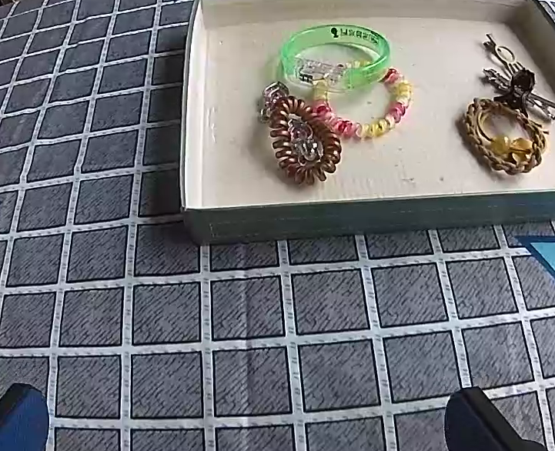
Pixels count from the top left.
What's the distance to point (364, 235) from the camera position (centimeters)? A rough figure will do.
26

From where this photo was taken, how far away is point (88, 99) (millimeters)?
330

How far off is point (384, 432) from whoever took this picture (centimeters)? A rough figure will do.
21

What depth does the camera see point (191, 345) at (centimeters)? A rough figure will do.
23

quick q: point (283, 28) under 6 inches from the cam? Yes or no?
No

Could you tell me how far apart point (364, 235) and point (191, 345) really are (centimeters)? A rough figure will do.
11

